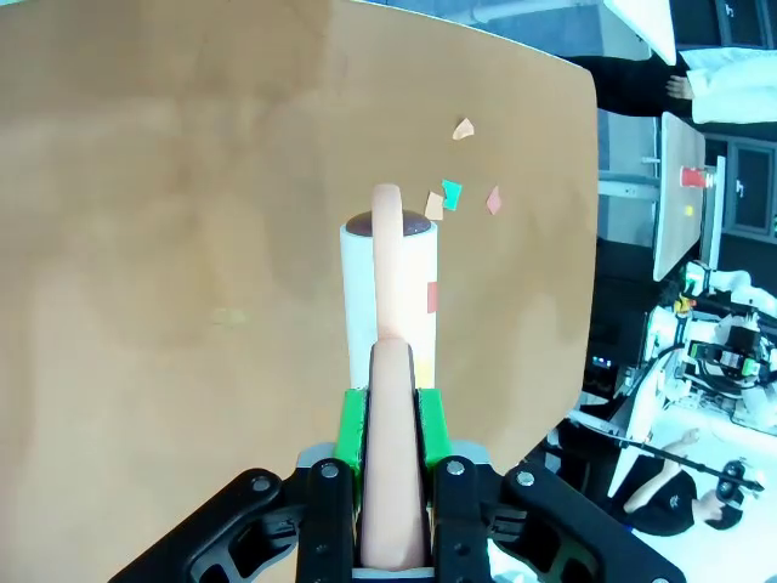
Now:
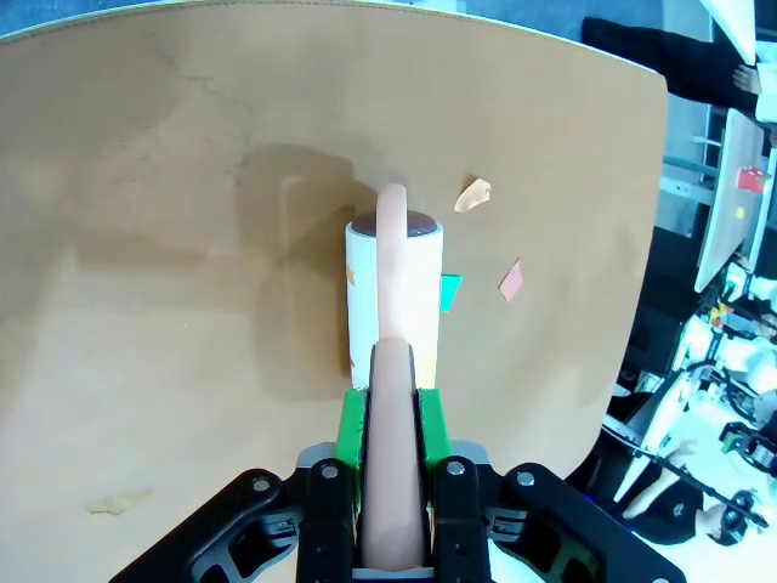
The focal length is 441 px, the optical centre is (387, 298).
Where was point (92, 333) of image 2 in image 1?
[253, 166]
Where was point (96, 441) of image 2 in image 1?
[237, 250]
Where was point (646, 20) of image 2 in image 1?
[588, 49]
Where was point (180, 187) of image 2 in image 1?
[312, 90]
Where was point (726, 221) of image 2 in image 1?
[676, 219]
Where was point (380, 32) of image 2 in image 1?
[407, 27]
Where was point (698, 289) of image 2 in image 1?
[657, 278]
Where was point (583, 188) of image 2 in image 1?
[535, 144]
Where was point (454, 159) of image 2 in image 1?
[451, 106]
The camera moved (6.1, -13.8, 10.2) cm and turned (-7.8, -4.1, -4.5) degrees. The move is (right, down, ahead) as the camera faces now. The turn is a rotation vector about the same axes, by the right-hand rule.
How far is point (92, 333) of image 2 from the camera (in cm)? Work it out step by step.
Match in image 1: (253, 166)
Lens distortion: too large to triangulate
Depth ≈ 15.1 cm
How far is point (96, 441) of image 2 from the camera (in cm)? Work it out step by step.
Match in image 1: (237, 250)
Lens distortion: too large to triangulate
Depth ≈ 16.3 cm
